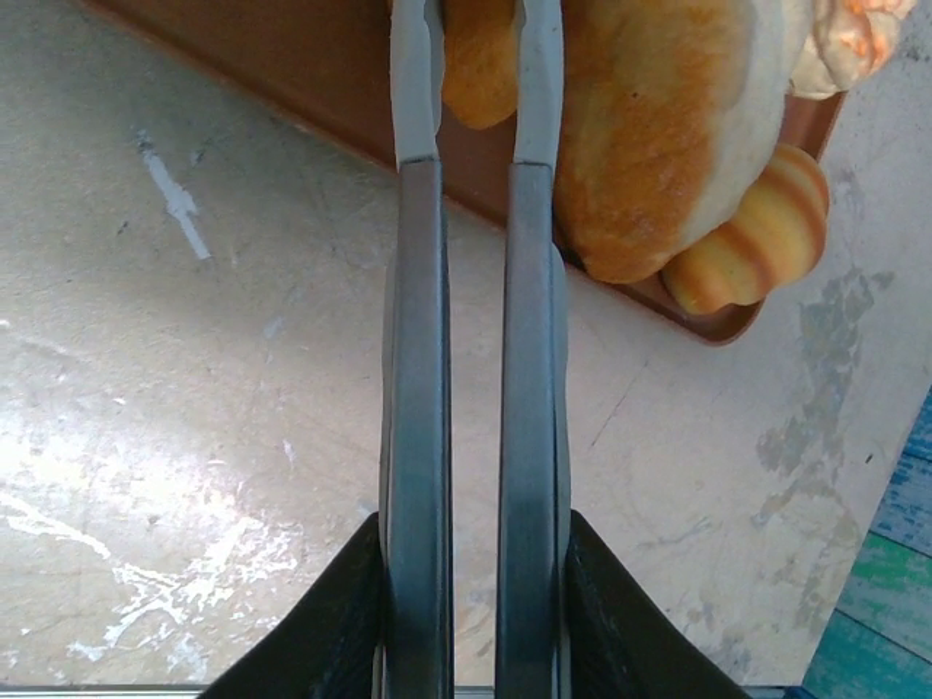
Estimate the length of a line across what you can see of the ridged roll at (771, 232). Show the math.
Physical size ≈ 8.2 cm
Edge pixels: (693, 316), (825, 176)
Size in pixels = sqrt((825 - 693)^2 + (316 - 176)^2) = 192 px
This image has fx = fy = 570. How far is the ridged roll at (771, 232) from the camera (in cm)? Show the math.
Distance = focal length * physical size / size in pixels = 570 * 8.2 / 192 = 24.3 cm
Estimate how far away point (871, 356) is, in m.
0.41
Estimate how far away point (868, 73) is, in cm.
25.1
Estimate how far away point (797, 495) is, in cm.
39.9
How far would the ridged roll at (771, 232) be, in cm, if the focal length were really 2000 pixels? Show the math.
Distance = focal length * physical size / size in pixels = 2000 * 8.2 / 192 = 85.4 cm
